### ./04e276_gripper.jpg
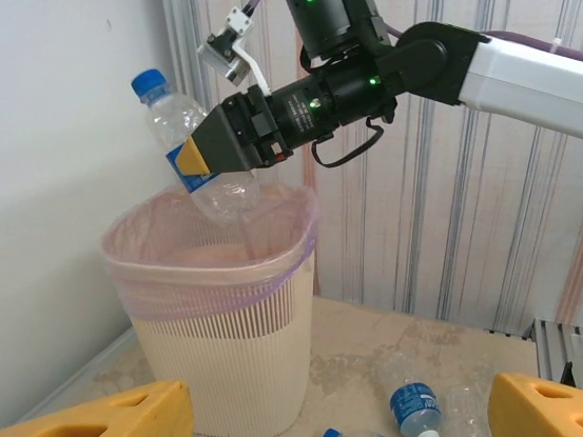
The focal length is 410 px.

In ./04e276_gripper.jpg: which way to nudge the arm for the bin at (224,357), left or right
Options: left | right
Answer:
left
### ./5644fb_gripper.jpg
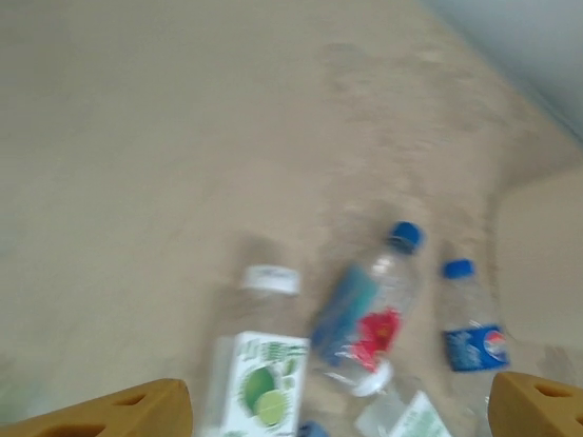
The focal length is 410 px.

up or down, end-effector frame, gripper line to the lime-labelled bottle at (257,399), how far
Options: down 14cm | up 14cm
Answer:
down 14cm
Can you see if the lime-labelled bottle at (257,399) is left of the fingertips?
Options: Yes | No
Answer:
Yes
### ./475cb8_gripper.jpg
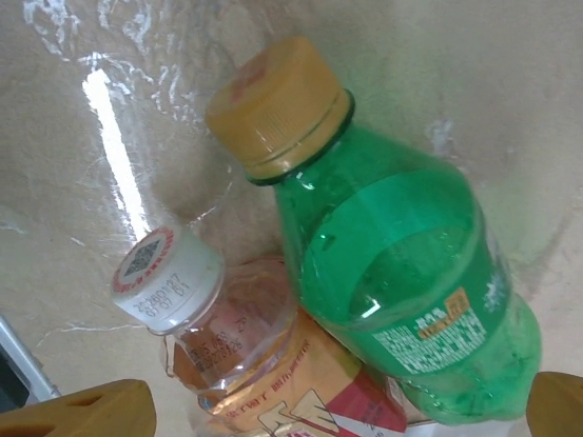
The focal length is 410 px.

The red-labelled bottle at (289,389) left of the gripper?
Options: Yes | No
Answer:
Yes
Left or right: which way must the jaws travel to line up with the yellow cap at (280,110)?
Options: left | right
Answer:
left
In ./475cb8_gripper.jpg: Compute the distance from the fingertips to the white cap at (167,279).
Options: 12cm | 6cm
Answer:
6cm
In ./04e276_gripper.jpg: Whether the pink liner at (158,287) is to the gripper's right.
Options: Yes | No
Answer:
No
